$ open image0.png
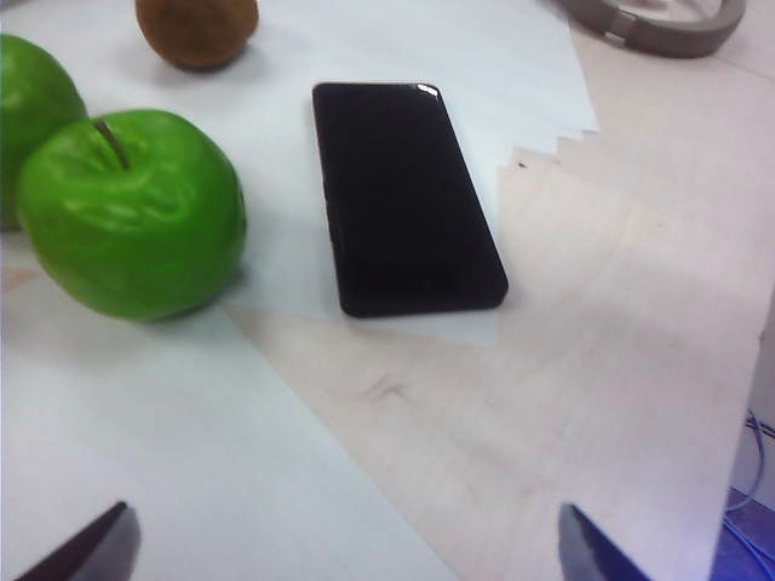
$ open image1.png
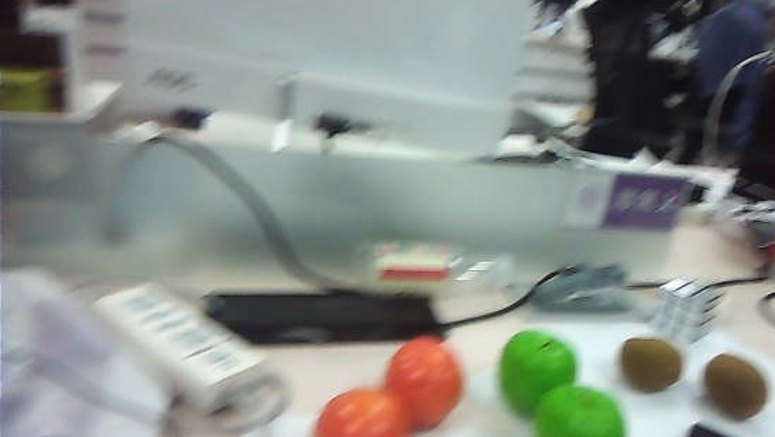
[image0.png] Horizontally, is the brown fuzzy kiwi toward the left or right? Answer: left
